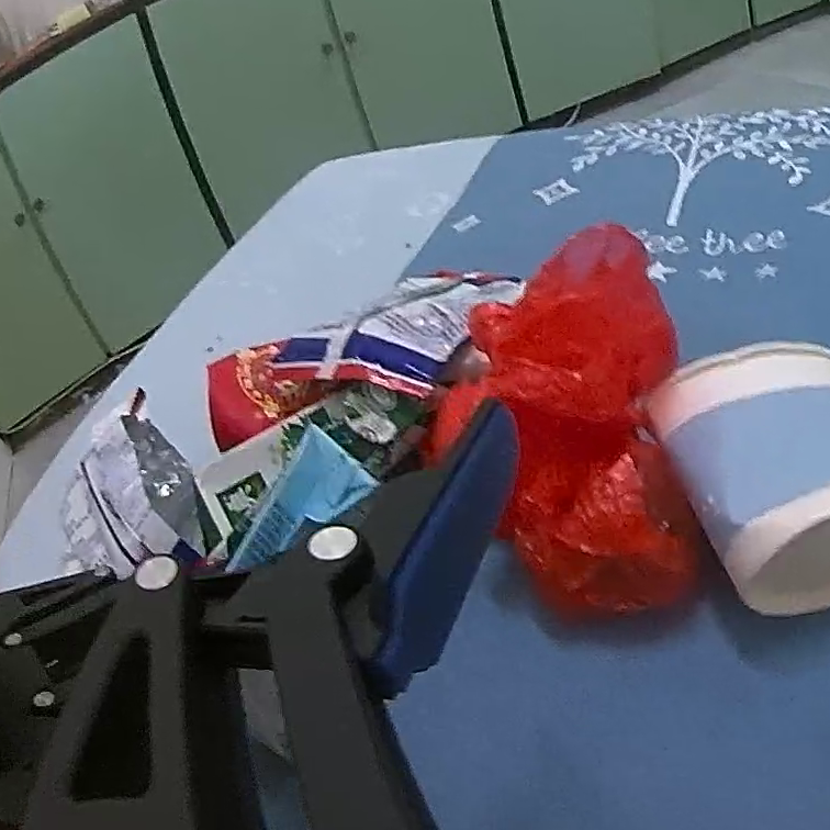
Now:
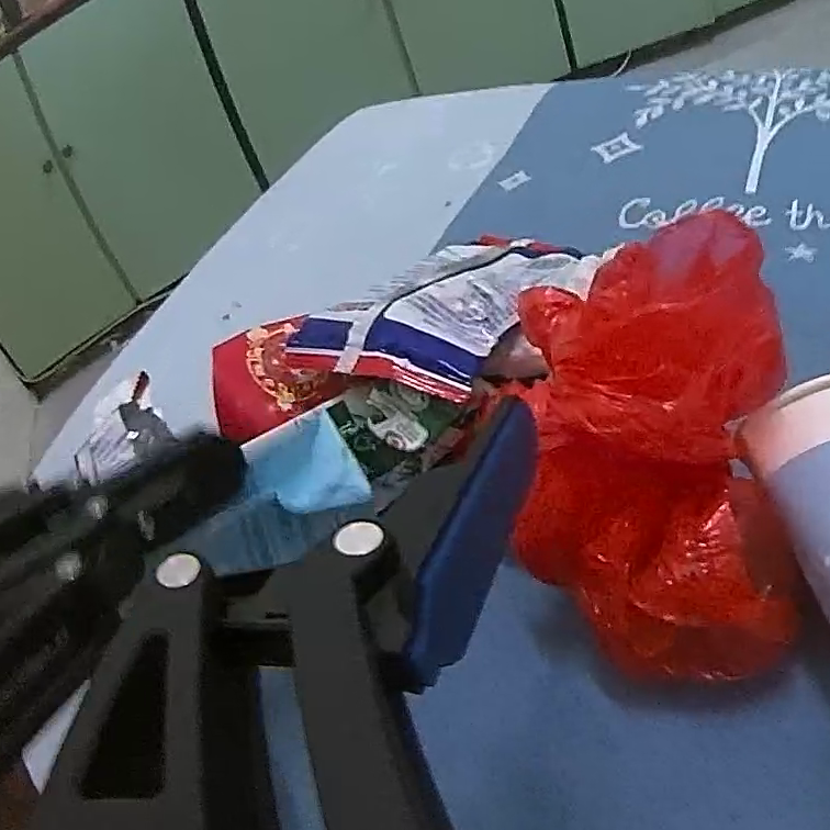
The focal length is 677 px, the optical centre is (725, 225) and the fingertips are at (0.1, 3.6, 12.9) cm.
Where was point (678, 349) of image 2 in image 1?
[585, 330]
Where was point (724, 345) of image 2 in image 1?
[622, 327]
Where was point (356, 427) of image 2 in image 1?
[334, 426]
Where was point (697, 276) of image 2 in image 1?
[597, 273]
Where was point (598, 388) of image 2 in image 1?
[524, 362]
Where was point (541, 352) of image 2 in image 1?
[487, 356]
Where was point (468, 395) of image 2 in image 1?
[429, 393]
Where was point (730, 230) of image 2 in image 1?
[622, 237]
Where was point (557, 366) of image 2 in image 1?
[494, 352]
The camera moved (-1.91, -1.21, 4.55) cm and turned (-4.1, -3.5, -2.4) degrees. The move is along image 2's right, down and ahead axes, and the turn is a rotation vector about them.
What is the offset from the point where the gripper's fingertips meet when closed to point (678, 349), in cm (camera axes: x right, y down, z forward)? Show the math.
Match in image 1: (585, 330)
Lens distortion: small
Corrected for the turn = (585, 330) rotated by (4.1, 3.5, 2.4) degrees = (625, 275)
Parallax in y = 275 - 349 = -74 px
Pixels from centre = 275 - 225 = 50 px
Depth = (focal length * move down - pixels from centre * move ahead) / parallax = (677 * (-1.21) - 50 * 4.55) / (-74) = (-819.17 - 227.5) / (-74) = -1046.67 / (-74) = 14.1 cm
Right of the camera = (x - centre x) * depth / focal length = (678 - 725) * 14.1 / 677 = -1.0 cm
Down from the camera = (y - centre y) * depth / focal length = (349 - 225) * 14.1 / 677 = 2.6 cm
Offset = (right, down, depth) - fingertips = (-1.0, 2.6, 14.1) - (0.1, 3.6, 12.9) = (-1.1, -1.0, 1.2) cm
Between the fingers? maybe
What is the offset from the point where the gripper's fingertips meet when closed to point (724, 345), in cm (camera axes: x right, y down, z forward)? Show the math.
Match in image 1: (622, 327)
Lens distortion: small
Corrected for the turn = (622, 327) rotated by (4.1, 3.5, 2.4) degrees = (662, 274)
Parallax in y = 274 - 345 = -71 px
Pixels from centre = 274 - 225 = 49 px
Depth = (focal length * move down - pixels from centre * move ahead) / parallax = (677 * (-1.21) - 49 * 4.55) / (-71) = (-819.17 - 222.95) / (-71) = -1042.12 / (-71) = 14.7 cm
Right of the camera = (x - centre x) * depth / focal length = (724 - 725) * 14.7 / 677 = 0.0 cm
Down from the camera = (y - centre y) * depth / focal length = (345 - 225) * 14.7 / 677 = 2.6 cm
Offset = (right, down, depth) - fingertips = (0.0, 2.6, 14.7) - (0.1, 3.6, 12.9) = (-0.1, -1.0, 1.8) cm
Between the fingers? no
